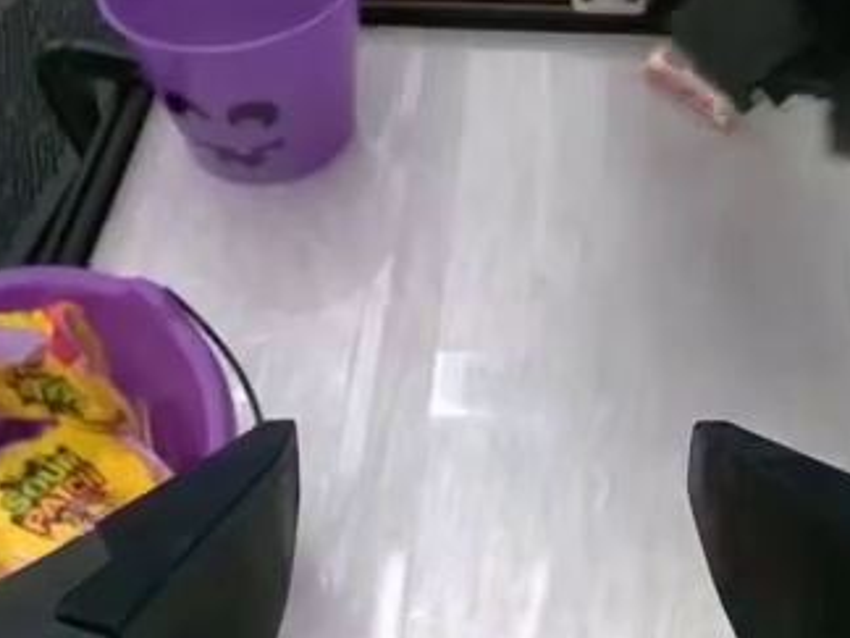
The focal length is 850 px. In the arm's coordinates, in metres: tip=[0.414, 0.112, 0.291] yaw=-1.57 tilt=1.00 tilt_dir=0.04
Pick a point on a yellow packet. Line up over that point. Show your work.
Yellow packet: pixel (72, 473)
Spot straight below the gripper: below the image
Gap right in the image ≈ -0.165 m
Gap up in the image ≈ 0.106 m
Image right, in the arm's axes = (cos(yaw), sin(yaw)) = (cos(-1.57), sin(-1.57)) = (0.001, -1.000)
Image up, in the arm's axes = (-sin(yaw), cos(yaw)) = (1.000, 0.001)
Move = gap right × image right + gap up × image up = -0.165 × (0.001, -1.000) + 0.106 × (1.000, 0.001) = (0.106, 0.165) m
Goal = tip + move = (0.414, 0.112) + (0.106, 0.165) = (0.520, 0.277) m
Distance to move = √(0.106² + 0.165²) = 0.196 m
Lined up to begin with (within 0.02 m)? 0.196 ≥ 0.02, so no
